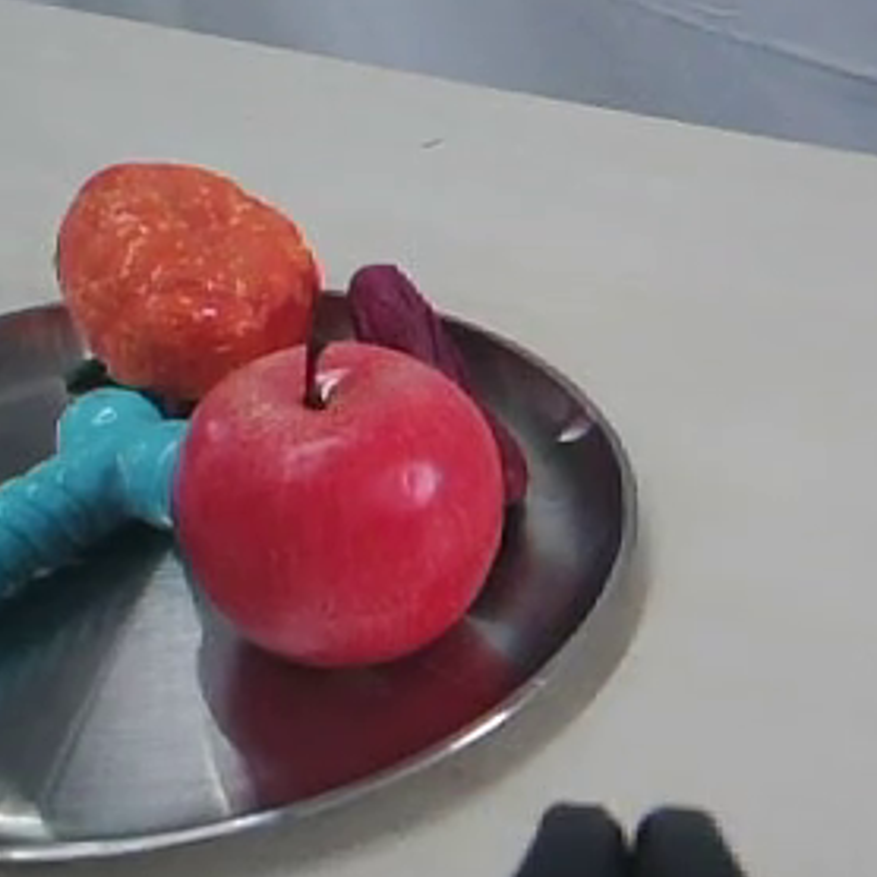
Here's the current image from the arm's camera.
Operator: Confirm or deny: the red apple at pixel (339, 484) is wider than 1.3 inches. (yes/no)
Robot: Yes
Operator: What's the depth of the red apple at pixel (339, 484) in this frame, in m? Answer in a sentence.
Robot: The range from the camera to the red apple at pixel (339, 484) is 0.365 meters.
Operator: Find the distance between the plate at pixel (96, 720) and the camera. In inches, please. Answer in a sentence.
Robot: The distance from the camera to the plate at pixel (96, 720) is 15.3 inches.
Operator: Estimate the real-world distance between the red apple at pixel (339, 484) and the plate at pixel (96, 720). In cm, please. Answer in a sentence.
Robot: Going straight from the red apple at pixel (339, 484) to the plate at pixel (96, 720) covers 9.0 centimeters.
